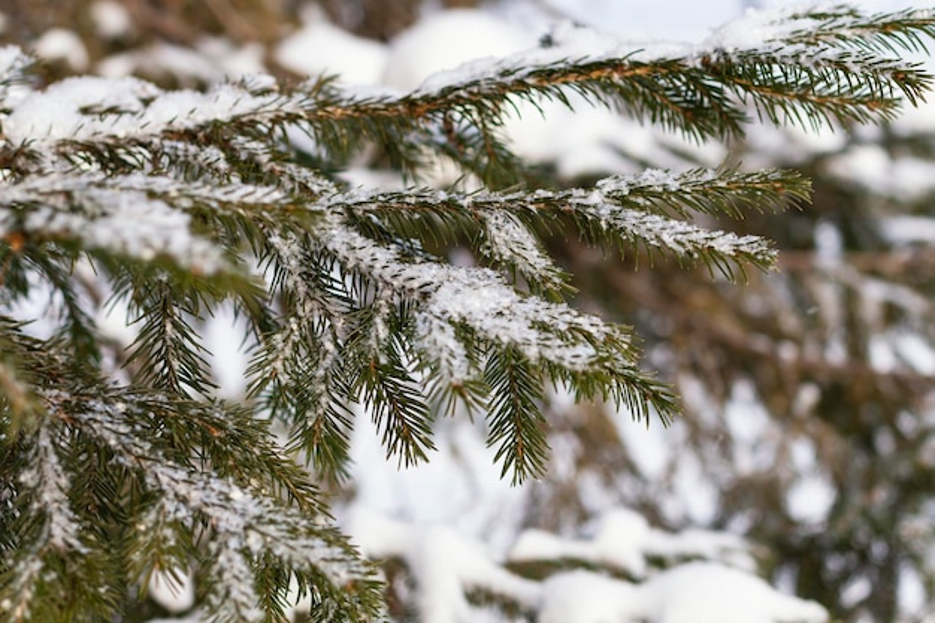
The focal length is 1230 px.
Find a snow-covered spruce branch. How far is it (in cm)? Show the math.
Location: (602, 215)
Endpoints: (329, 206), (804, 197)
Span in pixels = sqrt((804 - 329)^2 + (206 - 197)^2) = 475 px
Physical span ≈ 28.0 cm
Distance from the camera = focal length * physical span / span in pixels = 1230 * 28.0 / 475 = 72.5 cm
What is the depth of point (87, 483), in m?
0.69
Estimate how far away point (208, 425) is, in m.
0.72
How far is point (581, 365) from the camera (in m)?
0.67
